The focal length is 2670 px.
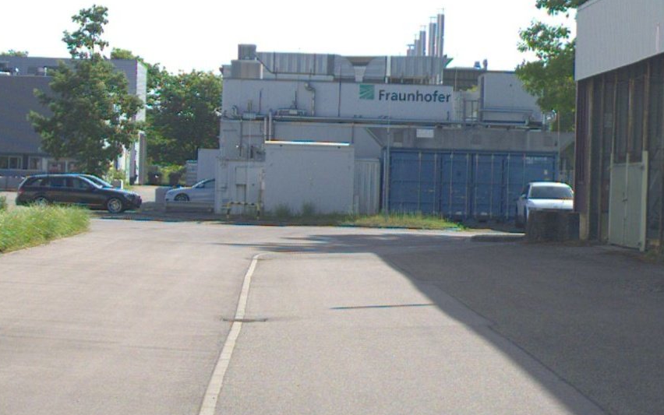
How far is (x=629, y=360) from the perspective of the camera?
22.0 m

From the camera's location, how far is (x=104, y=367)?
67.5ft

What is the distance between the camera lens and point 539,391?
61.5 feet

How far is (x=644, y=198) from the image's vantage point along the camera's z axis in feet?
191

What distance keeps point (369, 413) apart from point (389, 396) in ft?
3.50

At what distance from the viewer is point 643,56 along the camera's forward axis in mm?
56527

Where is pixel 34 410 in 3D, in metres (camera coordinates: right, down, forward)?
(-1.87, 1.27, 16.76)

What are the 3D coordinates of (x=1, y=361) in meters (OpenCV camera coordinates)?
(-2.58, 1.19, 20.82)

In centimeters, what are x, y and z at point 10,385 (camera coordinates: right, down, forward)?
(-222, 122, 1842)

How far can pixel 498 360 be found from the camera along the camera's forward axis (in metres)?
22.0

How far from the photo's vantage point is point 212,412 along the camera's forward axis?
17.4m

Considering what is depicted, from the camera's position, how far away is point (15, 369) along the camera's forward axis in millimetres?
20050

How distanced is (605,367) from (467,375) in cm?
132

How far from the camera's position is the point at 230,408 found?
57.9 feet
